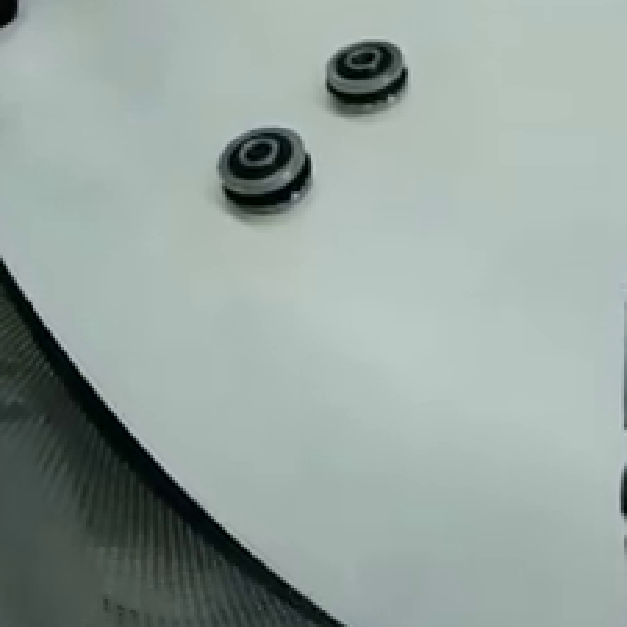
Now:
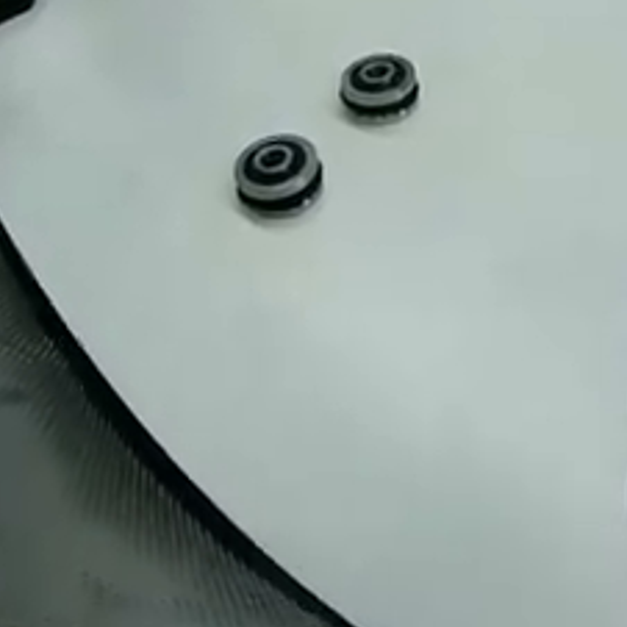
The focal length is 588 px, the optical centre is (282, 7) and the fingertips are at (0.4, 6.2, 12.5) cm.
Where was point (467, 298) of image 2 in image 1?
[464, 287]
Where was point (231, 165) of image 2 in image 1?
[216, 161]
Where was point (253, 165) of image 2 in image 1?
[238, 159]
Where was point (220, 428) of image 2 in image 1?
[210, 435]
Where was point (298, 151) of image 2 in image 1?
[284, 143]
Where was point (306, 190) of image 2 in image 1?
[294, 183]
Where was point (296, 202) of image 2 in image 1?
[284, 195]
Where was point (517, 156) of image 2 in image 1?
[510, 138]
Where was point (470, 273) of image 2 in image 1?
[466, 261]
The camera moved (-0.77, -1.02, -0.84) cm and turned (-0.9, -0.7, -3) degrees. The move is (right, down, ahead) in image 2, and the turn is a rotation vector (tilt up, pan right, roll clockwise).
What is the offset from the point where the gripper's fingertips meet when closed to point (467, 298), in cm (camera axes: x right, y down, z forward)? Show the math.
Same point in image 1: (464, 287)
Lens distortion: too large to triangulate
Depth ≈ 20.5 cm
Right of the camera ≈ 7.3 cm
Down from the camera ≈ 11.6 cm
From the fingertips = (right, down, depth) - fingertips = (7.3, 11.6, 20.5) - (0.4, 6.2, 12.5) = (6.9, 5.4, 8.0) cm
Between the fingers? no
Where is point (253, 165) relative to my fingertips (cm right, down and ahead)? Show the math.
Same point in image 1: (238, 159)
Lens distortion: small
Without the rotation = (238, 159) rotated by (0.9, 0.7, 3) degrees = (238, 147)
Disparity in y = 147 - 165 = -18 px
Pixels from centre = 147 - 7 = 140 px
Depth = (focal length × move down - pixels from centre × move ahead) / disparity = (588 × (-1.02) - 140 × (-0.84)) / (-18) = (-599.76 - (-117.6)) / (-18) = -482.16 / (-18) = 26.8 cm
Right of the camera ≈ -1.3 cm
Down from the camera ≈ 7.4 cm
From the fingertips = (right, down, depth) - fingertips = (-1.3, 7.4, 26.8) - (0.4, 6.2, 12.5) = (-1.7, 1.2, 14.3) cm
Between the fingers? no
